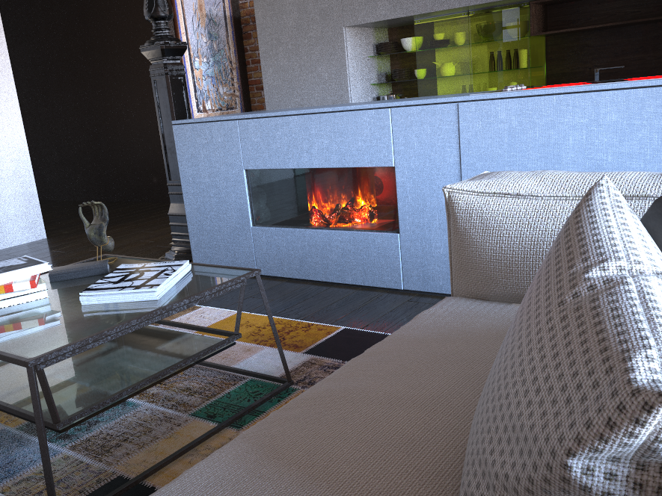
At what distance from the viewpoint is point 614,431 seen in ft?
1.53

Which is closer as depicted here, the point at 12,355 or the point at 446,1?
the point at 12,355

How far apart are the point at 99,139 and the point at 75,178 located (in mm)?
709

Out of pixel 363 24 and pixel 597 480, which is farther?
pixel 363 24

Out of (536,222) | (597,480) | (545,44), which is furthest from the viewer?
(545,44)

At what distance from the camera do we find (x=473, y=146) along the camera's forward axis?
8.65 feet

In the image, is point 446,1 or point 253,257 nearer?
point 253,257

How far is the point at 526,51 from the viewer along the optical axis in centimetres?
502

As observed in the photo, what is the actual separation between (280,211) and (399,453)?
2.47 m

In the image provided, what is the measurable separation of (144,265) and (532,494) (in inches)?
66.0

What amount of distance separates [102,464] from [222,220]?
1951mm

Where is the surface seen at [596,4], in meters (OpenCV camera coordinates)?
(1.98, -1.81, 4.99)

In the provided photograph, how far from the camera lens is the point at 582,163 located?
2414mm

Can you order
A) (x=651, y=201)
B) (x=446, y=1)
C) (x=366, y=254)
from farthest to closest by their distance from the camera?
(x=446, y=1) → (x=366, y=254) → (x=651, y=201)

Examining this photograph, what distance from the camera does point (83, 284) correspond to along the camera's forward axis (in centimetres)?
203

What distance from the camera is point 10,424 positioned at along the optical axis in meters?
2.03

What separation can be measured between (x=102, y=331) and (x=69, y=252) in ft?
11.0

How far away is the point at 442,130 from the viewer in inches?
106

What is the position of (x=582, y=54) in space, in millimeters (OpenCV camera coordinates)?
(1931, -1491, 5146)

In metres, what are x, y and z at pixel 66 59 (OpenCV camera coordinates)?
(-2.79, -1.99, 7.04)

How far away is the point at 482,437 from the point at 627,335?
0.73 ft

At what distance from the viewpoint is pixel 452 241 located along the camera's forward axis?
170cm

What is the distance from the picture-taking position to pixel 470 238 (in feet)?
5.36
